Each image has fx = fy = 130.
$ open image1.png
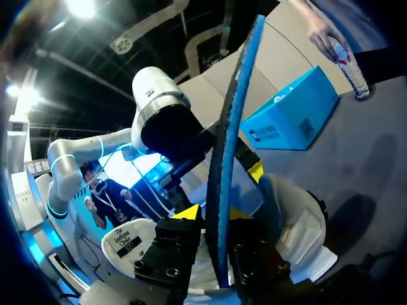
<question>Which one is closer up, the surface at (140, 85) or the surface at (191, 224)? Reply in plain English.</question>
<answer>That's the surface at (191, 224).</answer>
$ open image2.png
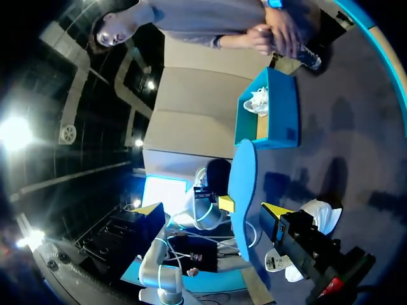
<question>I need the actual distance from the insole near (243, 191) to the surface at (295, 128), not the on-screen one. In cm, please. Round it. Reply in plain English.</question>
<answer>The distance is about 36 cm.</answer>
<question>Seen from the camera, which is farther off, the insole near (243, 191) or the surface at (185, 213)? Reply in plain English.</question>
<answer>The surface at (185, 213) is deeper.</answer>
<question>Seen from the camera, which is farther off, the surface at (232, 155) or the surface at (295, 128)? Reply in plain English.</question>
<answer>The surface at (232, 155) is further.</answer>
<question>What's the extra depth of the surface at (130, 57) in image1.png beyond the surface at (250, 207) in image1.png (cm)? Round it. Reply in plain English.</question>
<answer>226 cm, approximately.</answer>
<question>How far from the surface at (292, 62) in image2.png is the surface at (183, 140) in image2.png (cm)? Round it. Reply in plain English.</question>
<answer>Looks like 202 cm.</answer>
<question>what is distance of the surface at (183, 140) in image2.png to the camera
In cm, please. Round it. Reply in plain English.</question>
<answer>It's about 188 cm away.</answer>
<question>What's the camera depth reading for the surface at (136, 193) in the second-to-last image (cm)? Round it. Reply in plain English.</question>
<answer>Estimated at 163 cm.</answer>
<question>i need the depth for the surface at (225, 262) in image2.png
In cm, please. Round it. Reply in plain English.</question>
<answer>It's 102 cm away.</answer>
